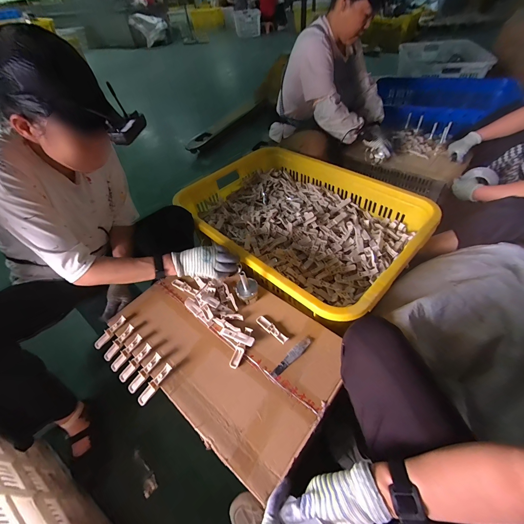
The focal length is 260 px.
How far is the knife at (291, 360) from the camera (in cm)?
63.0
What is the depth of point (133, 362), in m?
0.647
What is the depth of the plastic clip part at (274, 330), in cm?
67.7
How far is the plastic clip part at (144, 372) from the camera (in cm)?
63.2
